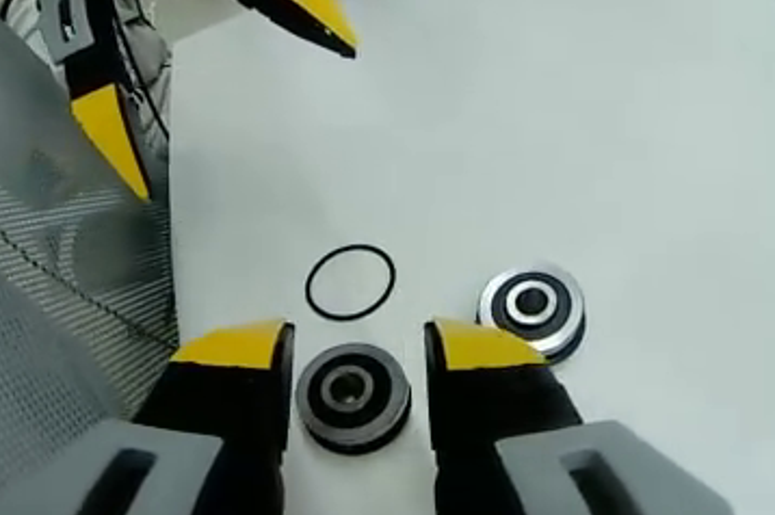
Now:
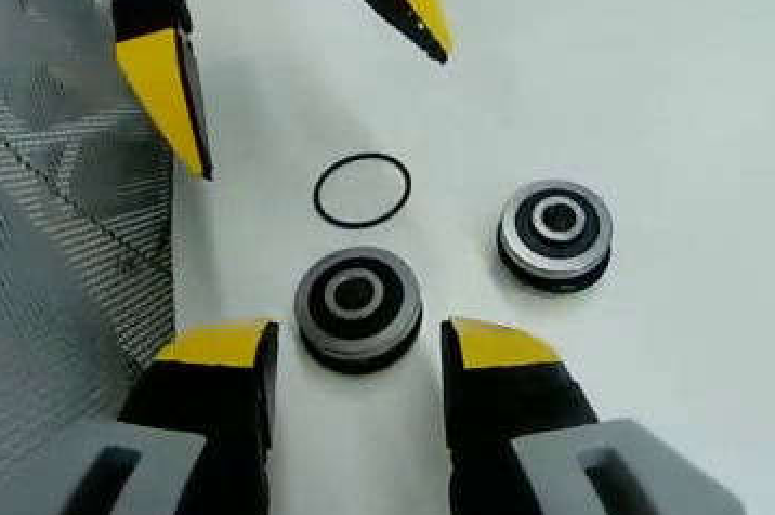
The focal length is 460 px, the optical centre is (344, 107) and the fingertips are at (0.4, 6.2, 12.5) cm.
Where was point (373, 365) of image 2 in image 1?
[371, 446]
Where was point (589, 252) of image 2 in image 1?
[564, 328]
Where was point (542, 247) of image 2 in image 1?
[517, 331]
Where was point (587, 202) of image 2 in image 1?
[558, 281]
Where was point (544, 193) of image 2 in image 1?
[517, 279]
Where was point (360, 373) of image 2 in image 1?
[360, 453]
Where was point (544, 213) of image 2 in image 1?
[517, 299]
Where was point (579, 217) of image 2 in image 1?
[550, 299]
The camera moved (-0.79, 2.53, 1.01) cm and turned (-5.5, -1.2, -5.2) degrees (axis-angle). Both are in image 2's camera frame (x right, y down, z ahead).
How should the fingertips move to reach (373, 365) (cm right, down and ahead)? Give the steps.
In image 1: (371, 446)
Lens distortion: too large to triangulate
Depth ≈ 13.1 cm
Right of the camera ≈ 1.0 cm
Down from the camera ≈ 8.3 cm
Offset = (right, down, depth) − fingertips = (1.0, 8.3, 13.1) − (0.4, 6.2, 12.5) = (0.6, 2.1, 0.6) cm
Between the fingers? no
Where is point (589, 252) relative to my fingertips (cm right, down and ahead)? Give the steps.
In image 1: (564, 328)
Lens distortion: too large to triangulate
Depth ≈ 13.3 cm
Right of the camera ≈ 8.2 cm
Down from the camera ≈ 4.8 cm
Offset = (right, down, depth) − fingertips = (8.2, 4.8, 13.3) − (0.4, 6.2, 12.5) = (7.8, -1.4, 0.8) cm
Between the fingers? no
